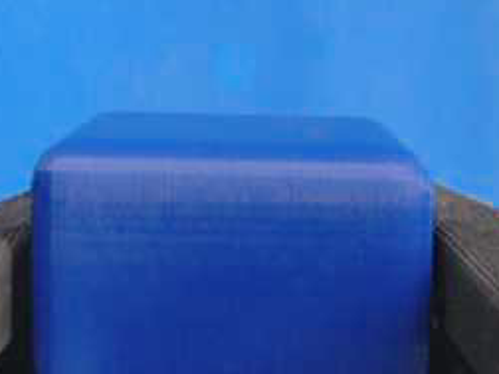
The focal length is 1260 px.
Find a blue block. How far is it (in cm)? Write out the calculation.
Pixel: (230, 309)
Opposite edges: (31, 309), (427, 317)
Size in pixels = sqrt((427 - 31)^2 + (317 - 309)^2) = 396 px
True size: about 4.1 cm
Depth = focal length * true size / size in pixels = 1260 * 4.1 / 396 = 13.0 cm
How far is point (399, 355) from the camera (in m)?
0.131
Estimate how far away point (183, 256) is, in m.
0.130
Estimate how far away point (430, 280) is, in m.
0.131
